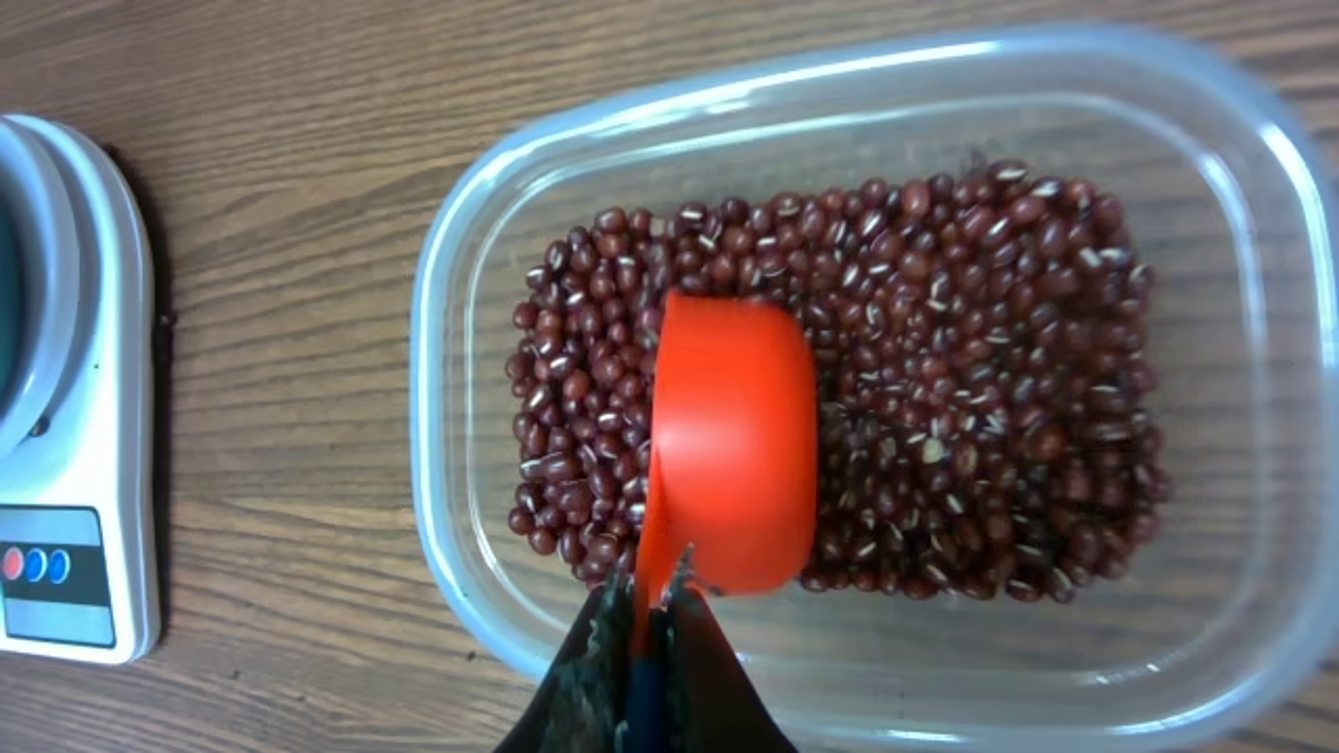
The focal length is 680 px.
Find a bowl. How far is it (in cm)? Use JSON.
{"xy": [1132, 670], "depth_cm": 16.0}
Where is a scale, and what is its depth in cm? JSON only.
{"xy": [76, 390], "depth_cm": 25.8}
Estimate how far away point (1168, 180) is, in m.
0.162
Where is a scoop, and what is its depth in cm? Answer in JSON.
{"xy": [733, 494], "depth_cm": 12.0}
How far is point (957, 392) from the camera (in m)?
0.147
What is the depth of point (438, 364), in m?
0.144
